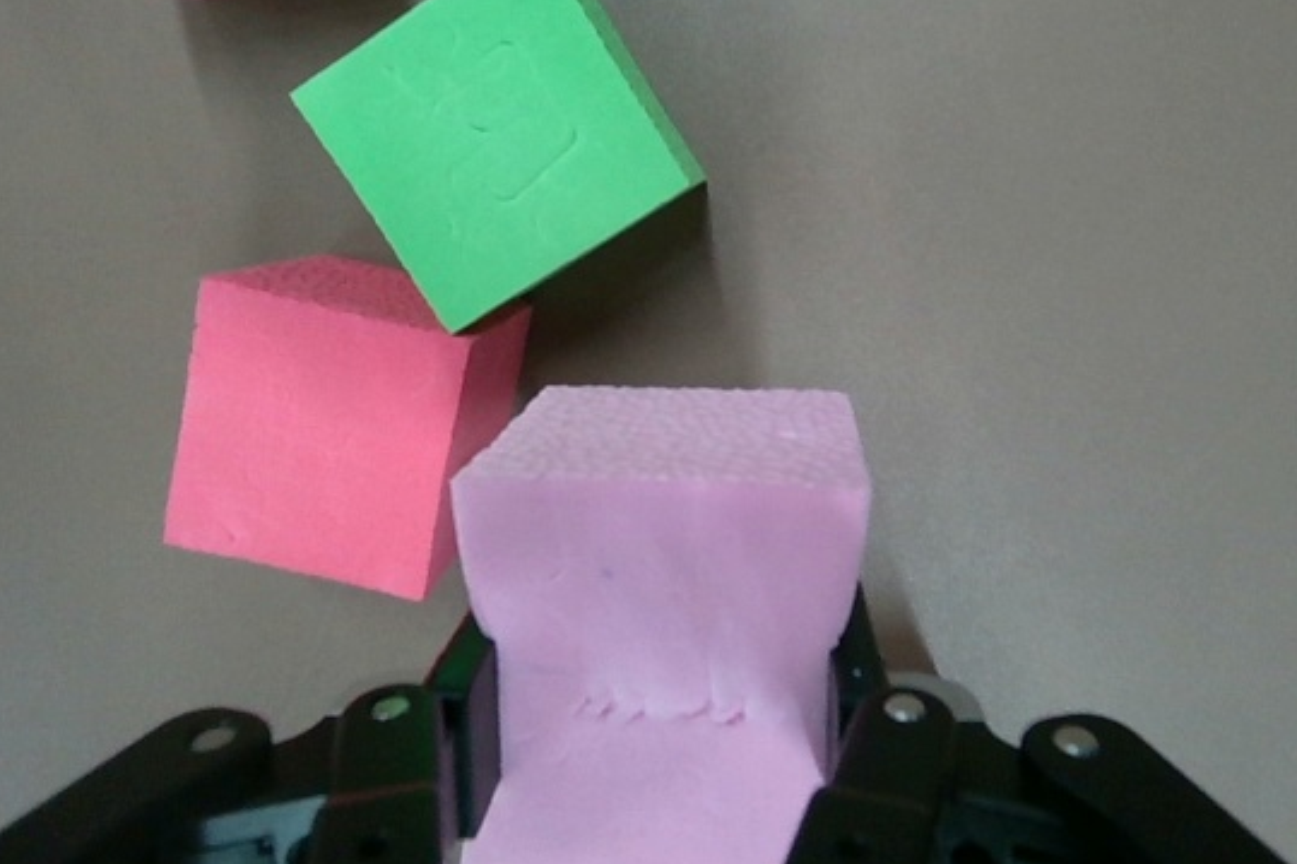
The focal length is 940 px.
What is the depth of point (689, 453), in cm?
14.6
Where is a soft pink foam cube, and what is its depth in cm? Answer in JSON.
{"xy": [333, 407], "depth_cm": 20.1}
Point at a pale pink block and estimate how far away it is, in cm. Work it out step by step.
Position in the image: (660, 540)
Edge pixels: (487, 631), (838, 631)
Size in pixels = 838 - 487 = 351 px
Real size ≈ 5.2 cm
Distance from the camera = focal length * real size / size in pixels = 940 * 5.2 / 351 = 13.9 cm
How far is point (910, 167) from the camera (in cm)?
25.0
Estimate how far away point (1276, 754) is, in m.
0.274
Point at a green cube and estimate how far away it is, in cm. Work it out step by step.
Position in the image: (499, 131)
Edge pixels: (418, 9), (578, 255)
Size in pixels = sqrt((578 - 418)^2 + (255 - 9)^2) = 293 px
Real size ≈ 5.9 cm
Distance from the camera = focal length * real size / size in pixels = 940 * 5.9 / 293 = 18.9 cm
